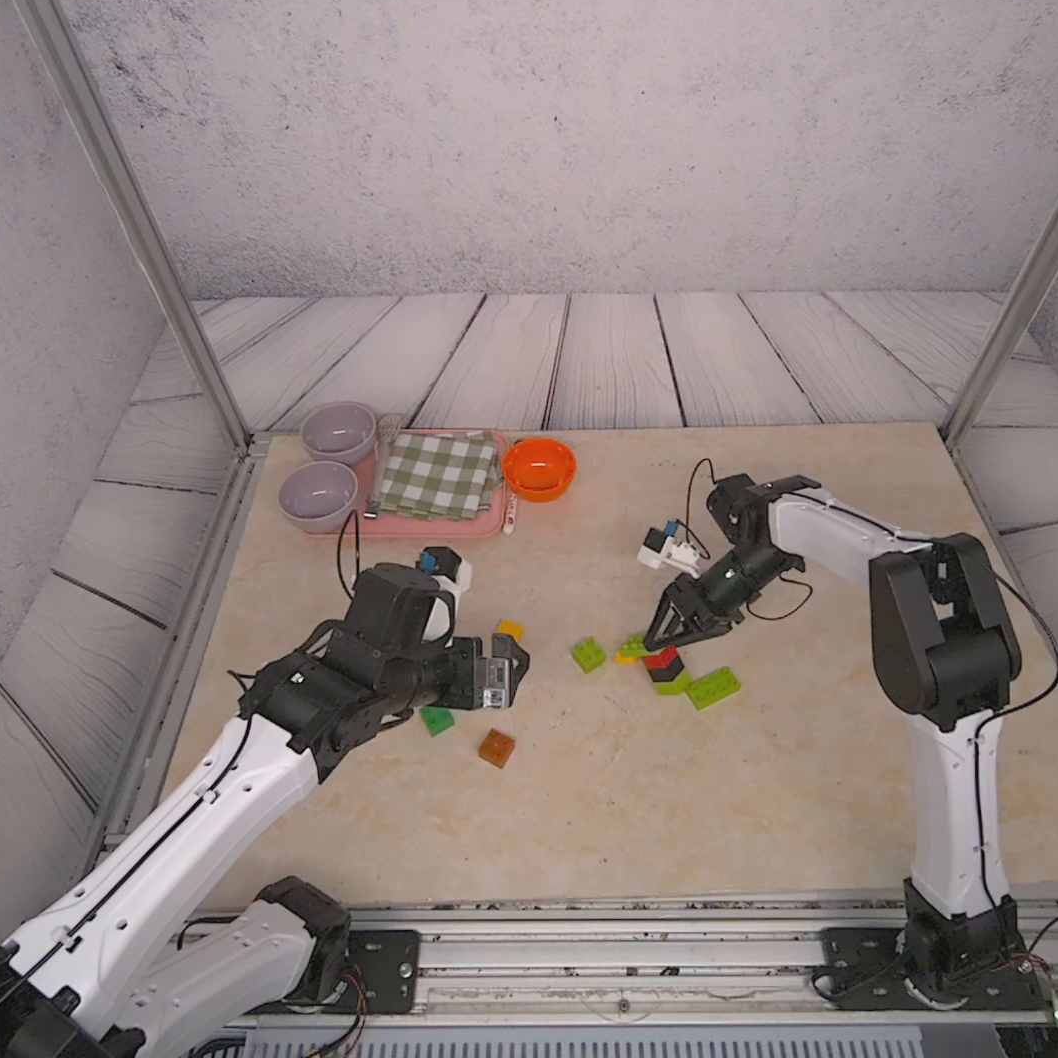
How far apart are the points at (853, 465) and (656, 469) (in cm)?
31.3
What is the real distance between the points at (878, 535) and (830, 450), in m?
0.606
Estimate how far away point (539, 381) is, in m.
1.197
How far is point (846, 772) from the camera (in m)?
0.881
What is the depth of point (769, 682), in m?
0.962
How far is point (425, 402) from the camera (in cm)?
123.1
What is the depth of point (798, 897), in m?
0.816
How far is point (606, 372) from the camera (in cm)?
118.8
